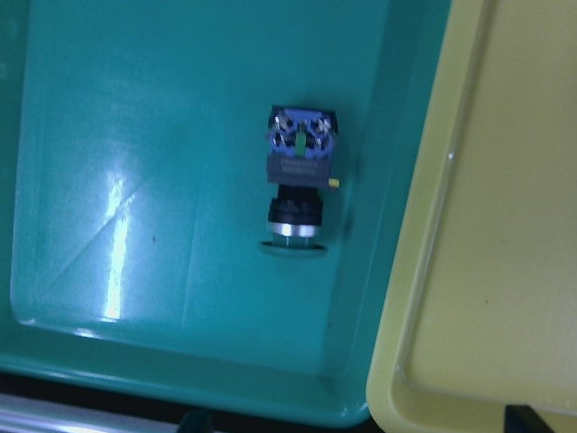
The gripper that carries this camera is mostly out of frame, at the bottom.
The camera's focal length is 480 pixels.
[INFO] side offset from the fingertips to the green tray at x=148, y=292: left 115 mm
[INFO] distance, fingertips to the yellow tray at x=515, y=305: 163 mm
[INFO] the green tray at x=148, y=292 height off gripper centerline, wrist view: up 16 mm
